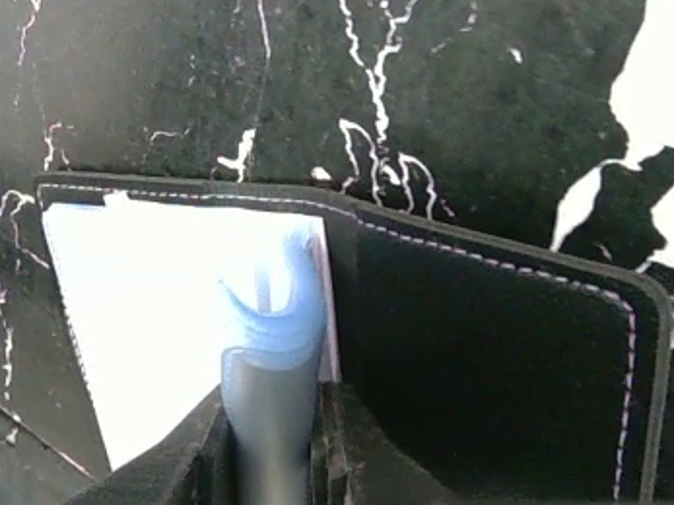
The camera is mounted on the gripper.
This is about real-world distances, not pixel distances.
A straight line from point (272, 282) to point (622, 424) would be 6.5 centimetres long.
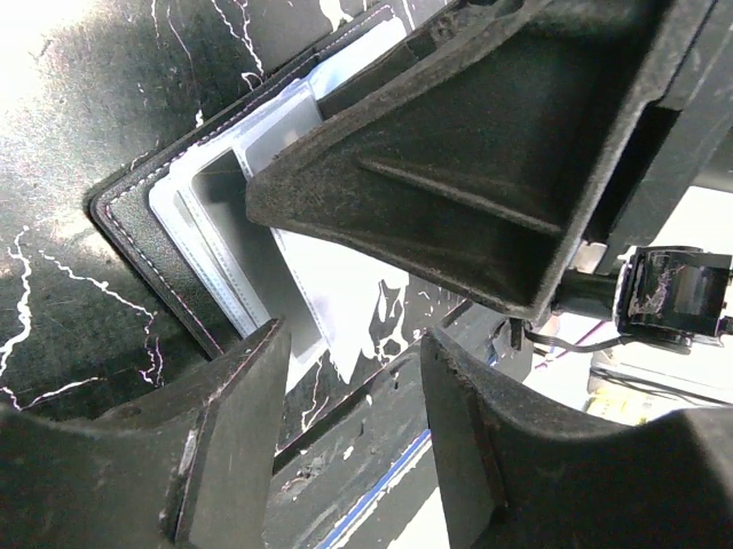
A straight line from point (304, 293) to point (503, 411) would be 11.1 centimetres long.
